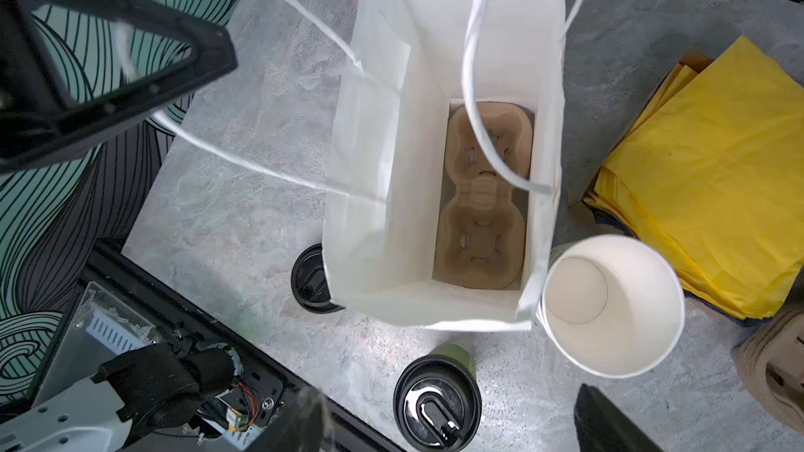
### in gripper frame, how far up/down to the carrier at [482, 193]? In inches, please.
down 1.8 inches

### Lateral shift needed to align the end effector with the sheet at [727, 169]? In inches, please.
right 12.1 inches

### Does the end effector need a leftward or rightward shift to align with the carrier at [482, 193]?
right

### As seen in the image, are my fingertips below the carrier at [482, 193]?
yes

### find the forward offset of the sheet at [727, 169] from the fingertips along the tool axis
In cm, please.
about 27.3 centimeters

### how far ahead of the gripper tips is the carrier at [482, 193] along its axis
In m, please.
about 0.294 meters

